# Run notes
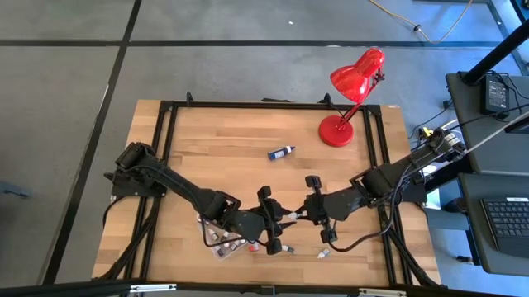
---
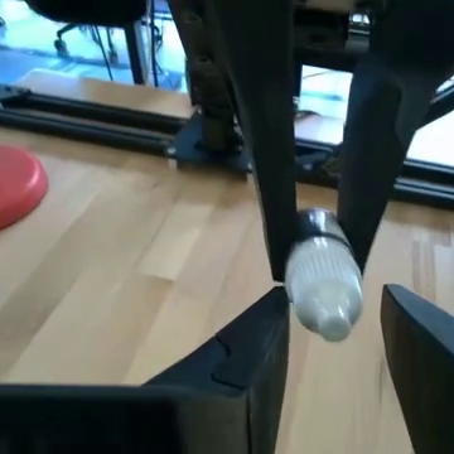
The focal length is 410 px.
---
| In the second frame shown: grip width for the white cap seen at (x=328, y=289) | 0.017 m |
